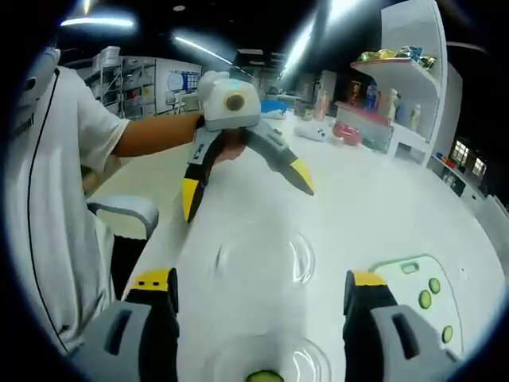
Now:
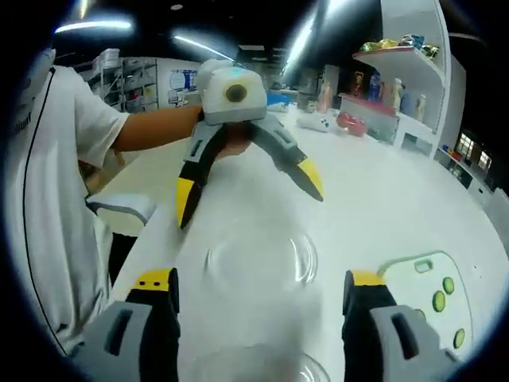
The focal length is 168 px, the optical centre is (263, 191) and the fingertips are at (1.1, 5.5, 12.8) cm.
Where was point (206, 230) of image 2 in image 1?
[207, 230]
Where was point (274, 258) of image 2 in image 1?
[277, 259]
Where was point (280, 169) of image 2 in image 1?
[273, 170]
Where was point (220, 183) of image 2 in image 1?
[218, 186]
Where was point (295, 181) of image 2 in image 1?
[288, 179]
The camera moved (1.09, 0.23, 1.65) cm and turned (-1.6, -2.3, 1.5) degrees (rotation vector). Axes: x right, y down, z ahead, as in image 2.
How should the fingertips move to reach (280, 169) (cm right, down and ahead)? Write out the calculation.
In image 1: (273, 170)
Lens distortion: small
Corrected for the turn = (273, 170) rotated by (1.6, 2.3, -1.5) degrees = (279, 165)
Parallax in y = 165 - 169 = -4 px, too small to triangulate
Depth by eye ≈ 20.4 cm
Right of the camera = (x - centre x) × depth / focal length = (280 - 263) × 20.4 / 168 = 2.1 cm
Down from the camera = (y - centre y) × depth / focal length = (169 - 191) × 20.4 / 168 = -2.7 cm
Offset = (right, down, depth) - fingertips = (2.1, -2.7, 20.4) - (1.1, 5.5, 12.8) = (1.0, -8.2, 7.6) cm
If I closed now, would that point be between the fingertips? no
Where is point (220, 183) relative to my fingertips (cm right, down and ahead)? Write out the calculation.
In image 1: (218, 186)
Lens distortion: small
Corrected for the turn = (218, 186) rotated by (1.6, 2.3, -1.5) degrees = (225, 182)
Parallax in x = 225 - 220 = 5 px, too small to triangulate
Depth by eye ≈ 26.7 cm
Right of the camera = (x - centre x) × depth / focal length = (220 - 263) × 26.7 / 168 = -6.8 cm
Down from the camera = (y - centre y) × depth / focal length = (183 - 191) × 26.7 / 168 = -1.3 cm
Offset = (right, down, depth) - fingertips = (-6.8, -1.3, 26.7) - (1.1, 5.5, 12.8) = (-7.9, -6.8, 13.9) cm
If I closed now, would that point be between the fingertips? no
